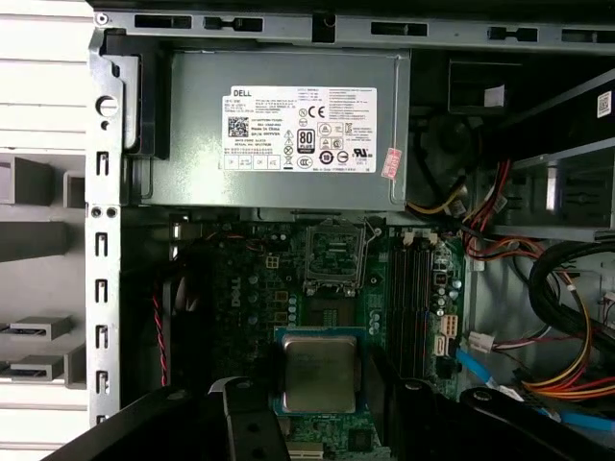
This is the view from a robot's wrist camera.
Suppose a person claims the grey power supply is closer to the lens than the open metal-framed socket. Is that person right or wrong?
right
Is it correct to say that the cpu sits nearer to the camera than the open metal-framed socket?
yes
